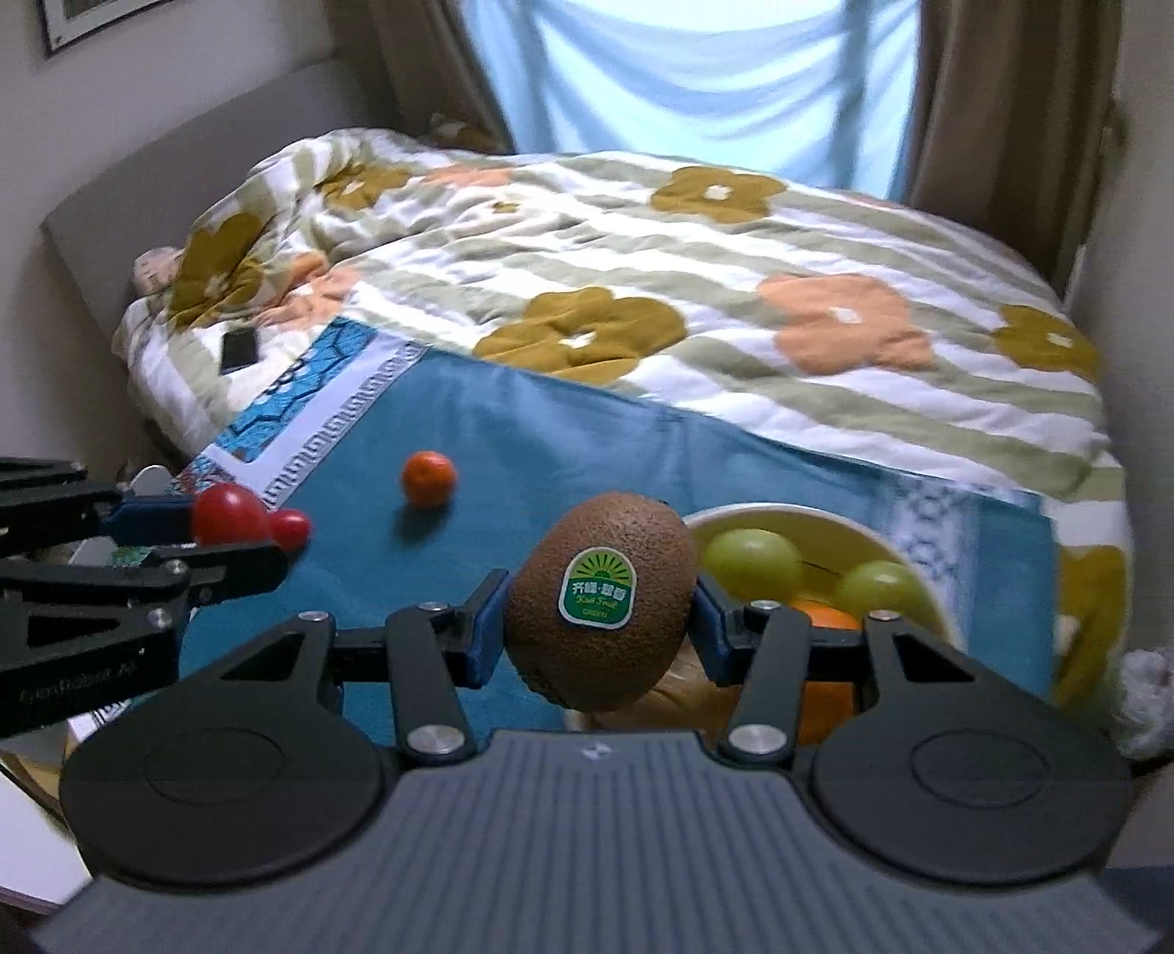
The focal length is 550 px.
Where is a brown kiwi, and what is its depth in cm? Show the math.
Location: (602, 599)
Edge pixels: (514, 581), (686, 620)
Size in pixels = √((686 − 514)² + (620 − 581)²) = 176 px
Actual size ≈ 4.0 cm
Distance from the camera = focal length × actual size / size in pixels = 550 × 4.0 / 176 = 12.5 cm
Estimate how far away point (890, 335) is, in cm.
72.5
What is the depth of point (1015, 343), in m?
0.688
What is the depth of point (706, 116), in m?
1.303
